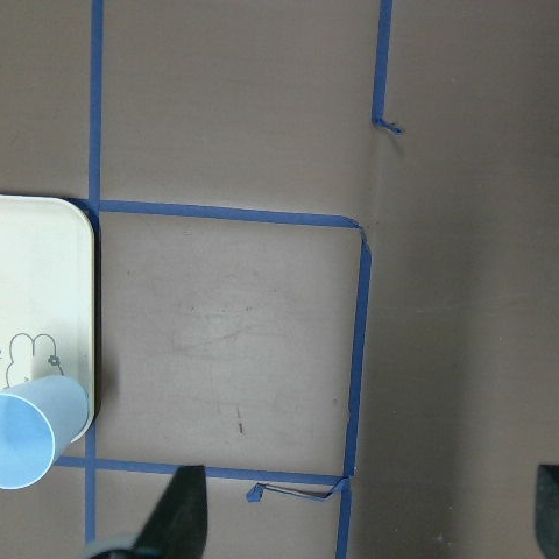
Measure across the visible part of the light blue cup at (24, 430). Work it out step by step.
True size ≈ 7.4 cm
Edge pixels: (10, 388), (40, 477)
Size in the image = √((40 - 10)² + (477 - 388)²) = 94 px
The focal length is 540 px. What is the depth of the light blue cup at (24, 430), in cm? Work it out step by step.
Depth = focal length × true size / size in the image = 540 × 7.4 / 94 = 42.5 cm
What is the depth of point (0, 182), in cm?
46.8
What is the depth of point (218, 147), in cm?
46.1
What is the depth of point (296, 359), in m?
0.485
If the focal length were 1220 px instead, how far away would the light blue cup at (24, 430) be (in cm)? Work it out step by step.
Depth = focal length × true size / size in the image = 1220 × 7.4 / 94 = 96.0 cm
